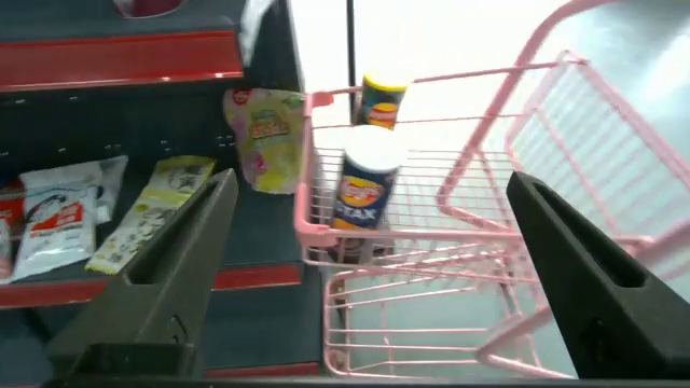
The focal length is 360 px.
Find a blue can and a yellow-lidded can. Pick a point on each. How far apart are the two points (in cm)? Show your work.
Blue can: at (368, 189), depth ≈ 39.5 cm
Yellow-lidded can: at (383, 99), depth ≈ 48.5 cm
Offset across the image ≈ 12.7 cm
Depth offset = 48.5 - 39.5 = 9.0 cm
Distance = √(offset across the image² + depth offset²) = √(12.7² + 9.0²) = 15.6 cm
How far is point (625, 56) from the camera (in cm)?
224.1
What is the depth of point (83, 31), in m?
0.315
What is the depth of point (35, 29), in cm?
31.5
